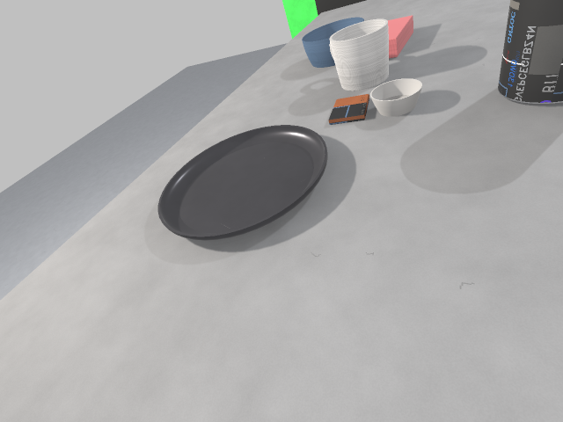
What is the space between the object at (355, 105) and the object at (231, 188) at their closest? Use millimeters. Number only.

34

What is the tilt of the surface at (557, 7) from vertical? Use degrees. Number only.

0

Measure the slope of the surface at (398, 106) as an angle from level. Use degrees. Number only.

71

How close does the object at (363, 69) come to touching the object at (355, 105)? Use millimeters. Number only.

32

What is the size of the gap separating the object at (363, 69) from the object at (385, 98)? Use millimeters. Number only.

48

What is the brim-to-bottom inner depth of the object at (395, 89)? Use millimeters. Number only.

16

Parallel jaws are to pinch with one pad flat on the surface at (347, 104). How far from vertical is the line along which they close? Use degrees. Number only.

0

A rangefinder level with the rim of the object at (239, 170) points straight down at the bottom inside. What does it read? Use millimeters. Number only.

13

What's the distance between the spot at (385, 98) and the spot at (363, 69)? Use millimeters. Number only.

59

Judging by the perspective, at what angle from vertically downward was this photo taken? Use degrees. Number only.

52

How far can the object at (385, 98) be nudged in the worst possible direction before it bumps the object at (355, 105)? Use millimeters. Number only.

10

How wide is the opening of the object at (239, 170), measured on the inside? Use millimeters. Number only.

172

